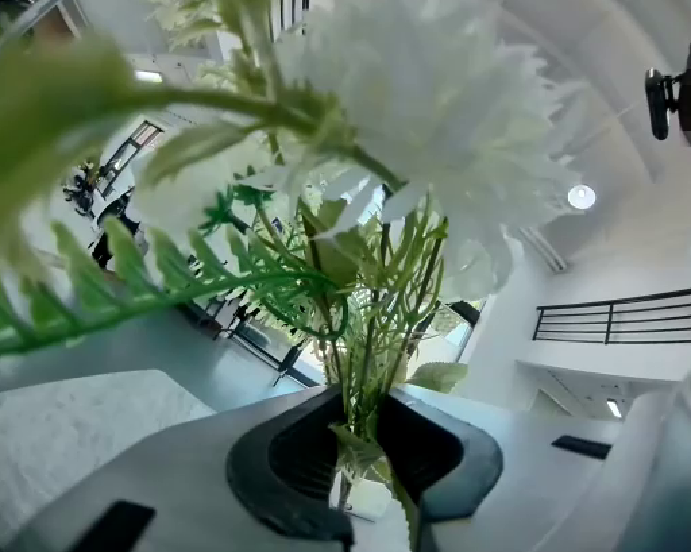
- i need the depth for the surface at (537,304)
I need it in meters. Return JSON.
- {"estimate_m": 3.53}
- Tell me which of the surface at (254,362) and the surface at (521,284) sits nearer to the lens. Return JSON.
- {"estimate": "surface at (254,362)"}
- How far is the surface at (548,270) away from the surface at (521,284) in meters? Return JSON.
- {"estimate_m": 1.25}
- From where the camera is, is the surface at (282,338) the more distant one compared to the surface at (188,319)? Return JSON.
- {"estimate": true}
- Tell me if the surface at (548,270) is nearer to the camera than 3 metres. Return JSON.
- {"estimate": false}
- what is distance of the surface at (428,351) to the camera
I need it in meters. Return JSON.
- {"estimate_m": 3.42}
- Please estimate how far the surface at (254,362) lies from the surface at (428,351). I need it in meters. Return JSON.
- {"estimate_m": 2.94}
